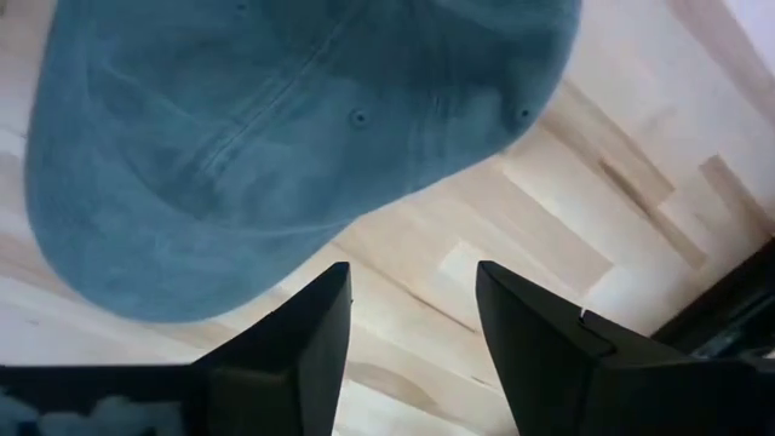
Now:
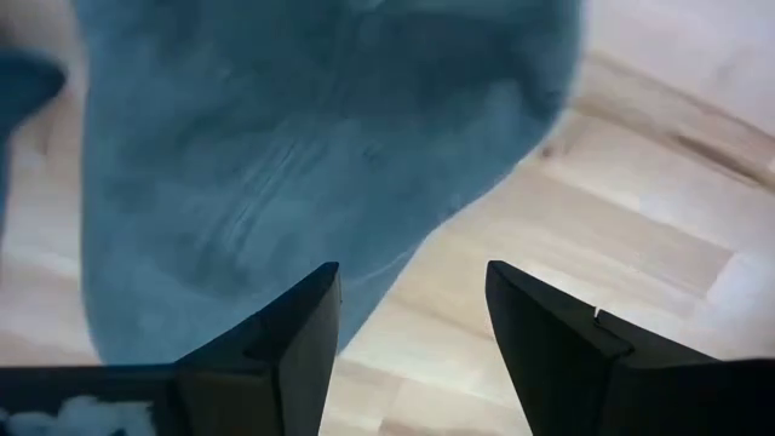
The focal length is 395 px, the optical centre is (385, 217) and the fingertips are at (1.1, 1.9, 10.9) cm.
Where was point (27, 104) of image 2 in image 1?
out of view
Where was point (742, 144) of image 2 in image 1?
[646, 183]
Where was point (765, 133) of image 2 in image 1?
[663, 177]
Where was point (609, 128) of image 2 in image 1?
[554, 143]
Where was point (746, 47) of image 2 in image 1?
[672, 108]
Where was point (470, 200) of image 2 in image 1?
[435, 180]
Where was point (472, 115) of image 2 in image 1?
[456, 111]
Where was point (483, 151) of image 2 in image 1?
[457, 144]
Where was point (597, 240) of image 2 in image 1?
[519, 233]
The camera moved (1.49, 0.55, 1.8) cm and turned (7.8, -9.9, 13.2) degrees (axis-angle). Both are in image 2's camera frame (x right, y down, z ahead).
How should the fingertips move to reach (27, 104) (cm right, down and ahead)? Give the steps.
Same point in image 1: out of view, so can't triangulate
Estimated depth ≈ 17.1 cm
Right of the camera ≈ -15.7 cm
Down from the camera ≈ -4.9 cm
Offset = (right, down, depth) - fingertips = (-15.7, -4.9, 17.1) - (1.1, 1.9, 10.9) = (-16.8, -6.8, 6.2) cm
Would the fingertips close on that exact spot? no
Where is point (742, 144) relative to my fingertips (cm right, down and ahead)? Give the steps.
Same point in image 1: (646, 183)
Lens distortion: small
Without the rotation = (646, 183) rotated by (-7.8, 9.9, -13.2) degrees = (741, 161)
Disparity in y = 161 - 144 = 17 px
Pixels from centre = 161 - 217 = -56 px
Depth = (focal length × move down - pixels from centre × move ahead) / disparity = (395 × 0.55 - (-56) × 1.8) / 17 = (217.25 - (-100.8)) / 17 = 318.05 / 17 = 18.7 cm
Right of the camera ≈ 17.2 cm
Down from the camera ≈ -3.5 cm
Offset = (right, down, depth) - fingertips = (17.2, -3.5, 18.7) - (1.1, 1.9, 10.9) = (16.1, -5.4, 7.8) cm
Would the fingertips close on that exact spot? no
